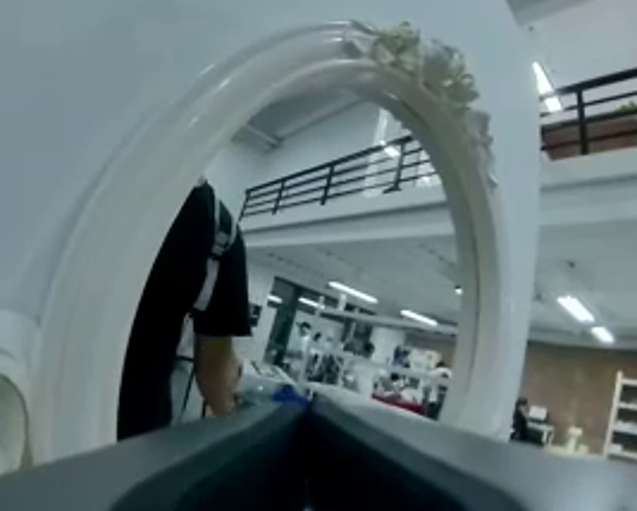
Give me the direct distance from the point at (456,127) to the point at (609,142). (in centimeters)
around 302.0 centimeters
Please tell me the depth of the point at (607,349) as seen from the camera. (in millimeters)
around 4621 millimeters
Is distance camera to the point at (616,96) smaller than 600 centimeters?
yes
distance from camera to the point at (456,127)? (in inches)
around 16.7 inches
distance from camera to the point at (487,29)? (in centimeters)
around 63.3 centimeters
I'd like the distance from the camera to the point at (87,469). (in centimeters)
around 6.3 centimeters
